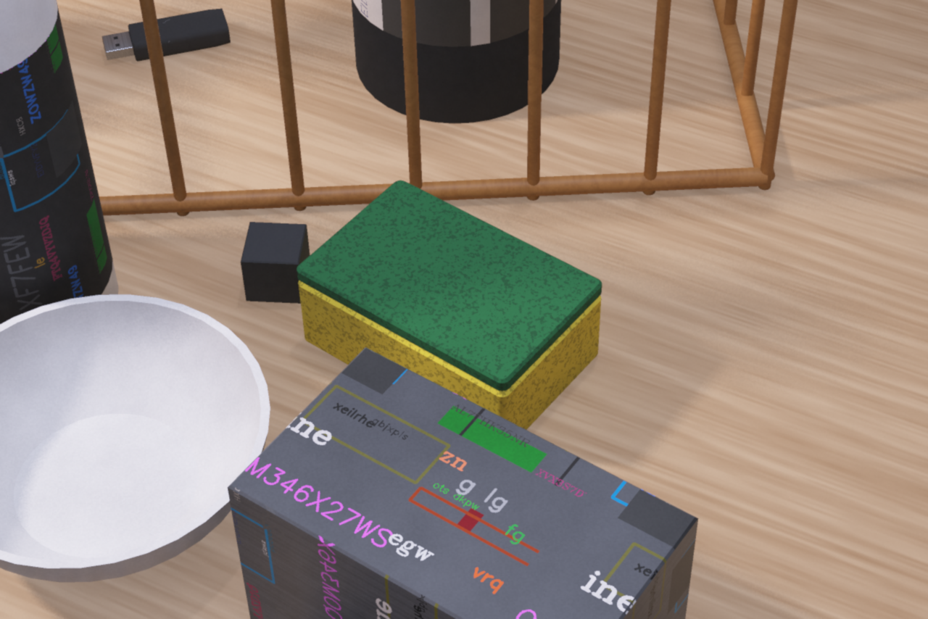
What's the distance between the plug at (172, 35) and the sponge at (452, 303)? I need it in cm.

22.8 centimetres

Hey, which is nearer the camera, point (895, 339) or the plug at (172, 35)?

Point (895, 339)

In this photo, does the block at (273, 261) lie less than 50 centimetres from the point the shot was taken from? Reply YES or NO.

NO

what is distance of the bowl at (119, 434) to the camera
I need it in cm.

62.6 centimetres

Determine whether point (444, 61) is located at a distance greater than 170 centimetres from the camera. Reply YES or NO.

NO

